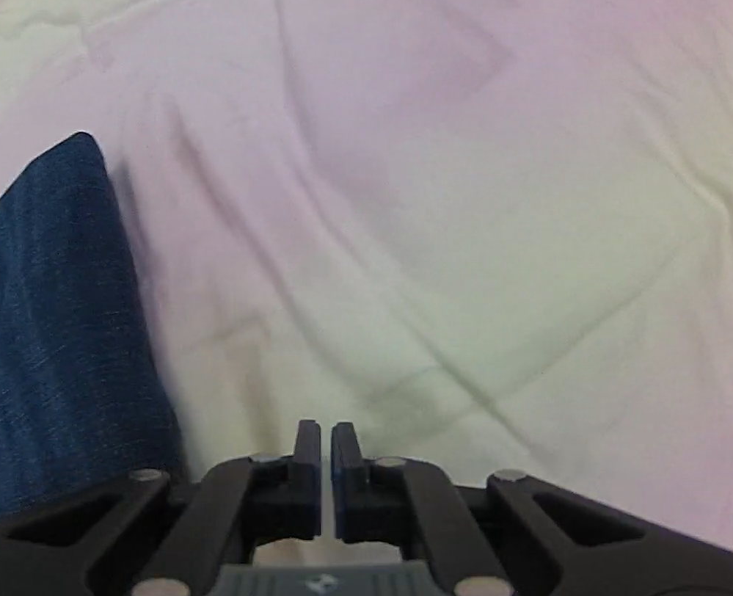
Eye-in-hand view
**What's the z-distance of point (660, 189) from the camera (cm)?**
18.7 cm

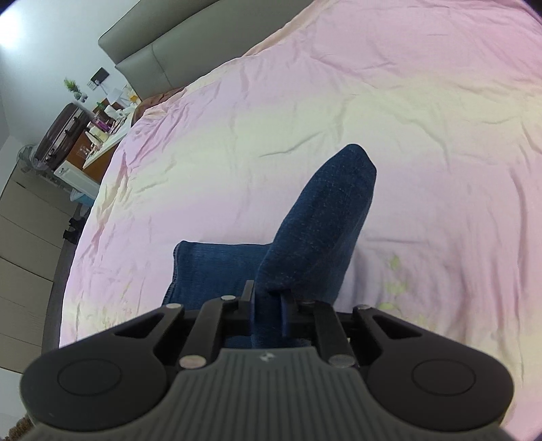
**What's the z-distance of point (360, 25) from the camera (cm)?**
48.9 cm

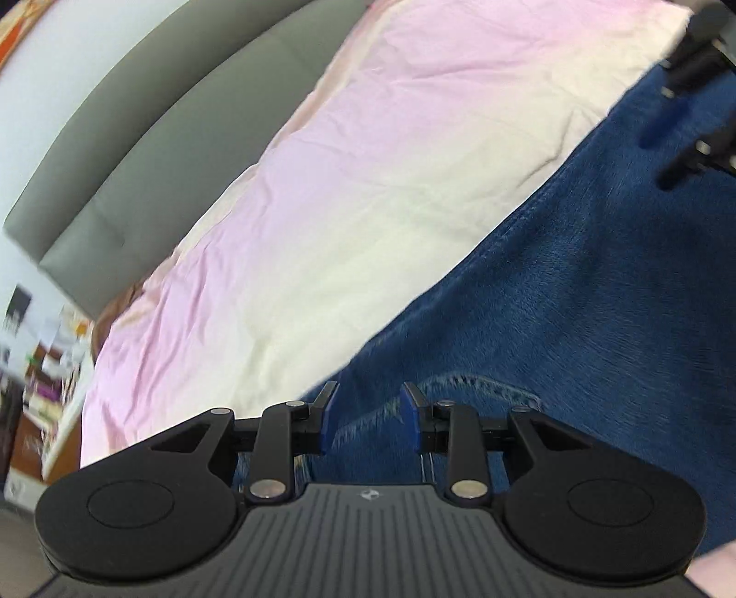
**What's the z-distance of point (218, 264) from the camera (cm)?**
48.3 cm

